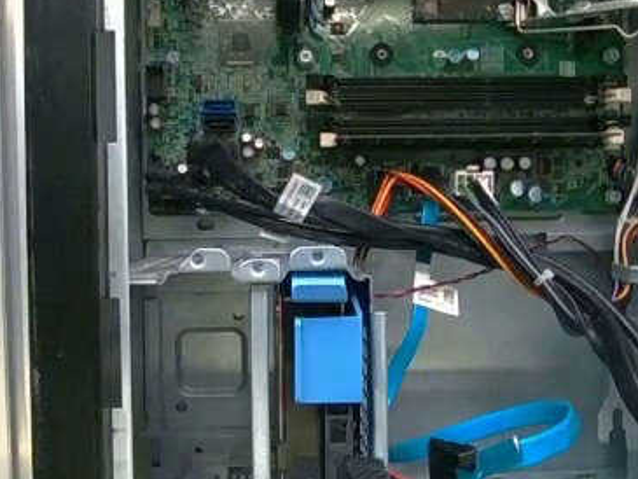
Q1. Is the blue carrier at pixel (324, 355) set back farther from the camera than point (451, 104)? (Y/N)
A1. N

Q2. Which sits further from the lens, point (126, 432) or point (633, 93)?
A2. point (633, 93)

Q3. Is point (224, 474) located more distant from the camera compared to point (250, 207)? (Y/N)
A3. Y

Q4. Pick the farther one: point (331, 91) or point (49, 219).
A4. point (331, 91)

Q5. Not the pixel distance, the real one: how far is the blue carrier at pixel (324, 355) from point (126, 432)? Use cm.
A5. 6.2

